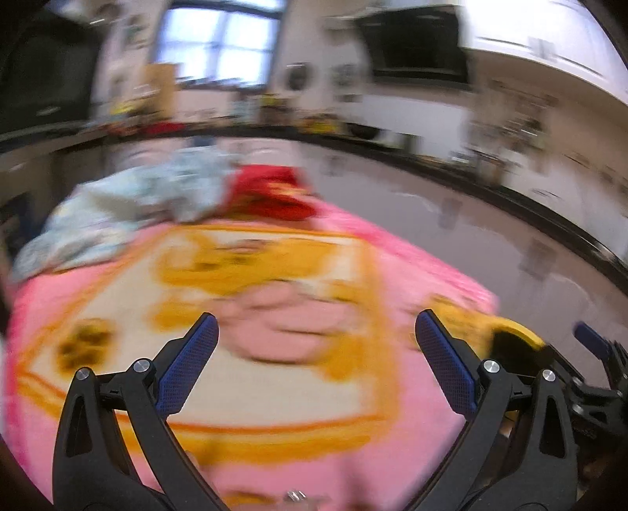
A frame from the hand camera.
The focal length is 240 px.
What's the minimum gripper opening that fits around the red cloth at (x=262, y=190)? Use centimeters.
approx. 12 cm
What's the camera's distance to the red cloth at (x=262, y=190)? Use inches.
approx. 19 in
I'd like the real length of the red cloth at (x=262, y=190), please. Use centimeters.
approx. 17 cm
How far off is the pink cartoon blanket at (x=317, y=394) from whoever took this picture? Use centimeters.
approx. 20 cm
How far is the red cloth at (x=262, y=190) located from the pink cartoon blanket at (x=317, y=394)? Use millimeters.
approx. 409 mm
